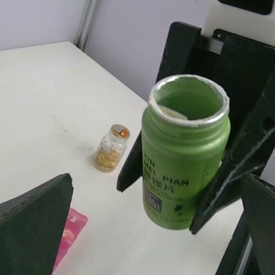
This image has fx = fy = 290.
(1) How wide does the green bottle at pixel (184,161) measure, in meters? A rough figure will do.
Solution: 0.05 meters
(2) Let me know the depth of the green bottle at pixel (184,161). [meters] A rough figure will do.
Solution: 0.15 meters
